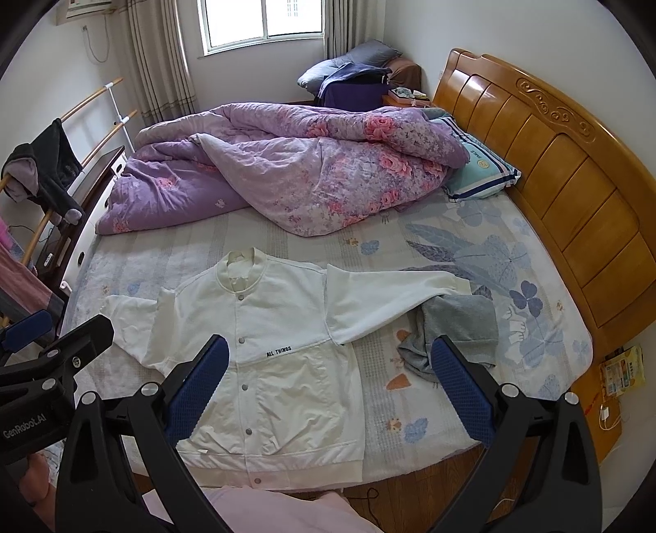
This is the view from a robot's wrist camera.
- Identify the one closer to the camera: the grey garment near (455,328) or the surface at (453,74).
- The grey garment near (455,328)
- What's the depth to the surface at (305,434)? Answer in centimetres.
- 45.3 cm
- Calculate the distance from the surface at (173,185) to the surface at (305,434). Answer in centimetres.
- 99.6 cm
